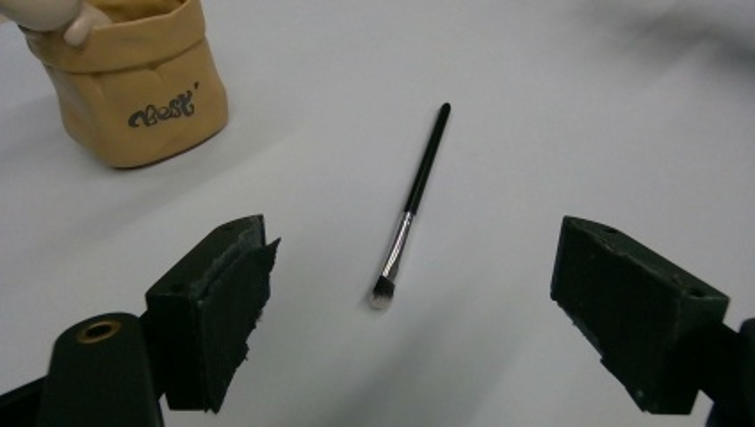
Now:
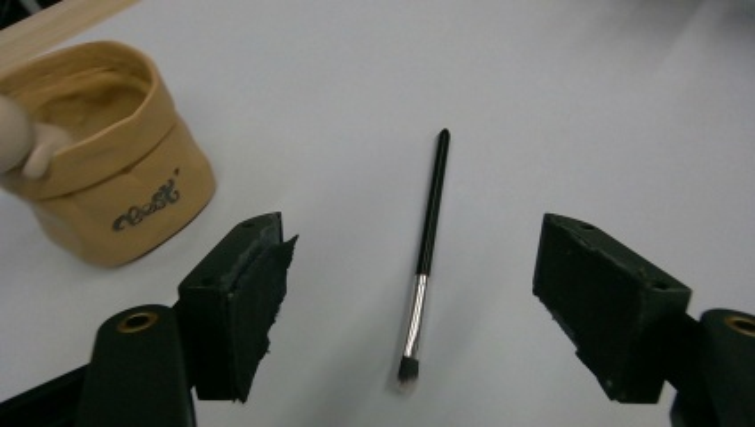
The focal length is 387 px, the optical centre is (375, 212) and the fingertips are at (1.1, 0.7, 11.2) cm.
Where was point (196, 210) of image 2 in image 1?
[207, 135]
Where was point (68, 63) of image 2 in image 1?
out of view
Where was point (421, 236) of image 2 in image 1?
[411, 188]
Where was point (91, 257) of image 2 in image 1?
[102, 149]
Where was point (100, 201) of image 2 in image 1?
[123, 90]
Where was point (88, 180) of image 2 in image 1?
[117, 64]
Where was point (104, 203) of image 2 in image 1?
[126, 93]
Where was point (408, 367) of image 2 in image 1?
[384, 286]
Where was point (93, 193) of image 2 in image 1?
[119, 79]
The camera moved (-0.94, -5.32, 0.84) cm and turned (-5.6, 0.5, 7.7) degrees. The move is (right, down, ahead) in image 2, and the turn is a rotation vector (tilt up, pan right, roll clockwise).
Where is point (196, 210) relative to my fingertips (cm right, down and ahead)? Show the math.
In image 1: (207, 135)
Lens distortion: small
Corrected for the turn = (207, 135) rotated by (5.6, -0.5, -7.7) degrees = (188, 119)
Parallax in y = 119 - 210 = -91 px
Pixels from centre = 119 - 212 = -93 px
Depth = (focal length × move down - pixels from centre × move ahead) / parallax = (387 × (-5.32) - (-93) × 0.84) / (-91) = (-2058.84 - (-78.12)) / (-91) = -1980.72 / (-91) = 21.8 cm
Right of the camera = (x - centre x) × depth / focal length = (196 - 375) × 21.8 / 387 = -10.1 cm
Down from the camera = (y - centre y) × depth / focal length = (210 - 212) × 21.8 / 387 = -0.1 cm
From the fingertips = (right, down, depth) - fingertips = (-10.1, -0.1, 21.8) - (1.1, 0.7, 11.2) = (-11.2, -0.8, 10.6) cm
Between the fingers? no
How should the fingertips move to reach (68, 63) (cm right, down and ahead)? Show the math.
In image 1: out of view, so can't triangulate
Depth ≈ 17.6 cm
Right of the camera ≈ -14.1 cm
Down from the camera ≈ -6.9 cm
From the fingertips = (right, down, depth) - fingertips = (-14.1, -6.9, 17.6) - (1.1, 0.7, 11.2) = (-15.2, -7.6, 6.4) cm
Between the fingers? no
